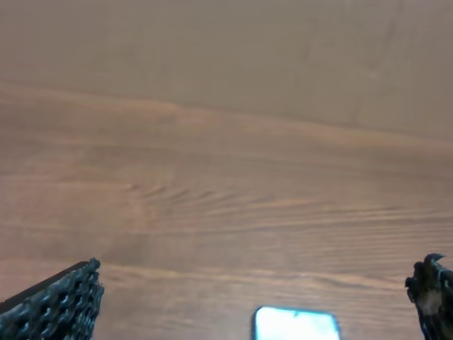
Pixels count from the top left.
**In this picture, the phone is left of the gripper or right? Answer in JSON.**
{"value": "right"}

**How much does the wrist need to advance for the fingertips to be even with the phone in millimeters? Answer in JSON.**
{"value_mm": 115}

